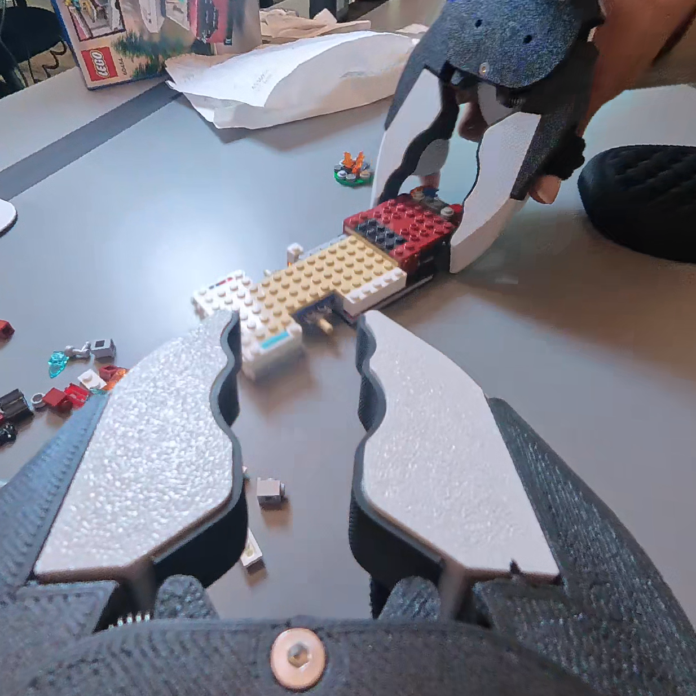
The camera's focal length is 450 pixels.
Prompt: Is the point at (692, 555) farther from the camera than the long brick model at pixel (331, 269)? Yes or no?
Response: No

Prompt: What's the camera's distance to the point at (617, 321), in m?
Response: Estimated at 0.274 m.

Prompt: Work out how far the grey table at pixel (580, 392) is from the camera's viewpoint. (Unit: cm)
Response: It's 23.9 cm away.

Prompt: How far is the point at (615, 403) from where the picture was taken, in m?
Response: Close to 0.236 m.

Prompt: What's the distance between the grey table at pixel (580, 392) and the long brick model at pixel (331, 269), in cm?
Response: Somewhere around 14.4 cm.

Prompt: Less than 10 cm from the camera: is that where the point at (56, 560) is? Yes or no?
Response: Yes

